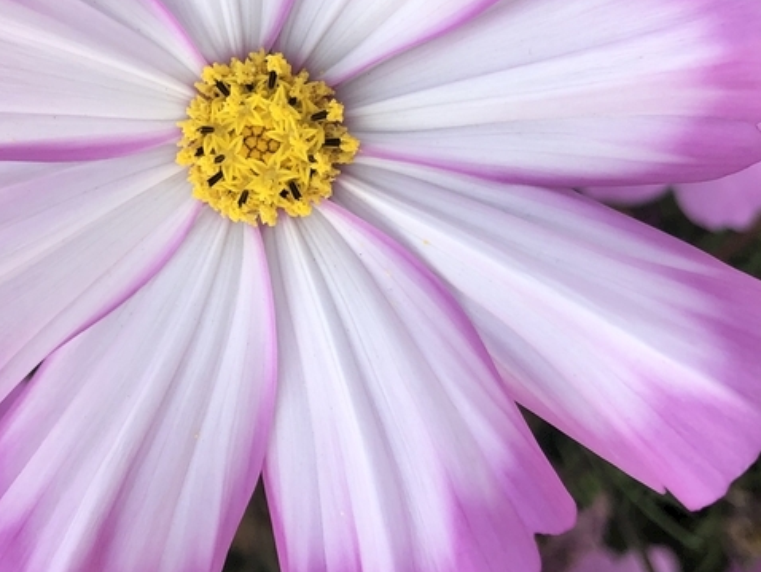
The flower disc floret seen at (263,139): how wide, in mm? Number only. 12
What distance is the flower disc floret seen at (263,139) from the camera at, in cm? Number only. 10.0
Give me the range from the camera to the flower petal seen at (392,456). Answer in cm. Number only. 10.0
